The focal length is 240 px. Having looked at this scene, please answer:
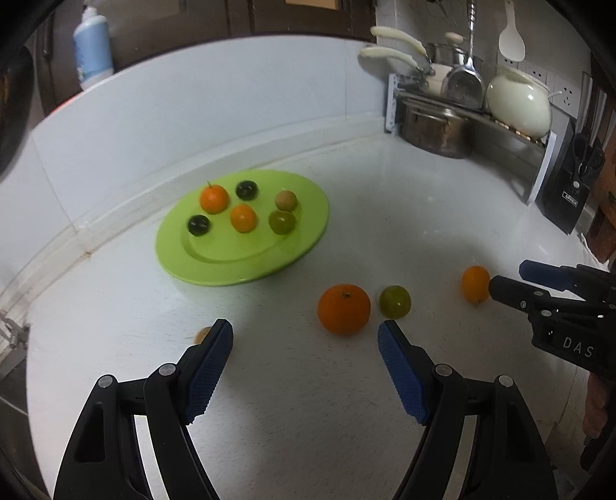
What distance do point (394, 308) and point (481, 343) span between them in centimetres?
9.5

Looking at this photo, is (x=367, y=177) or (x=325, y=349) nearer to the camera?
(x=325, y=349)

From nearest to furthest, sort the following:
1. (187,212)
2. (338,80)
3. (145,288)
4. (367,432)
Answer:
(367,432) → (145,288) → (187,212) → (338,80)

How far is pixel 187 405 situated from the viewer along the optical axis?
58mm

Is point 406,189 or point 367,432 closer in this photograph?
point 367,432

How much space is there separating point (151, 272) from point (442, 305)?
31.3cm

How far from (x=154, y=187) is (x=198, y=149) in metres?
0.093

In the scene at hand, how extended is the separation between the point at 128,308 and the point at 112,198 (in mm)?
200

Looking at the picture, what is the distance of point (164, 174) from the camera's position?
31.2 cm

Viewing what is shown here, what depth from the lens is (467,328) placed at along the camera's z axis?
0.170 metres

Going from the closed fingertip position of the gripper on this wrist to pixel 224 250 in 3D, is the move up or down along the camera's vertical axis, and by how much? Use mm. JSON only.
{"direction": "up", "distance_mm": 45}

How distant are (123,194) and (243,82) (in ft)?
0.864

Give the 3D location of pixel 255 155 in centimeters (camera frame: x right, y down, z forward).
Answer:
(-8.7, -18.5, 38.1)

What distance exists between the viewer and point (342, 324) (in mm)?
162

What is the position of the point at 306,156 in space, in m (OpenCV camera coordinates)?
(0.002, -0.196, 0.416)

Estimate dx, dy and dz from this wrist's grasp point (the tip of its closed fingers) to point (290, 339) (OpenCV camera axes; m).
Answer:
(-0.011, 0.028, 0.050)

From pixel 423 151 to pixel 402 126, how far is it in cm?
8.9

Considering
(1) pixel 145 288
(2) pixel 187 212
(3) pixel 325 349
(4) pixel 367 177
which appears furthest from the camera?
(4) pixel 367 177

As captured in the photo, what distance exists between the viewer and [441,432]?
4.4 cm

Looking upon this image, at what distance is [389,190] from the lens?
0.322m

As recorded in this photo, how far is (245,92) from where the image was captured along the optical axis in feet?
1.007

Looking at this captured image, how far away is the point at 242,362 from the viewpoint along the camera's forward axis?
16.7 cm

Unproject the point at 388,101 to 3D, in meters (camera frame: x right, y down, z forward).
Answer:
(0.198, -0.379, 0.446)

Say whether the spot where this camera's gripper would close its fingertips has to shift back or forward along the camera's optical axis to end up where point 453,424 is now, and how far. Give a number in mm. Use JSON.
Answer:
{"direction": "back", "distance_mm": 86}

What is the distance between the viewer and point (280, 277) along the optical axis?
0.734 ft

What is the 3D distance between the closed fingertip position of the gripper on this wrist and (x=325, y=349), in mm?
56

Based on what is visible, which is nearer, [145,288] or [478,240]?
[145,288]
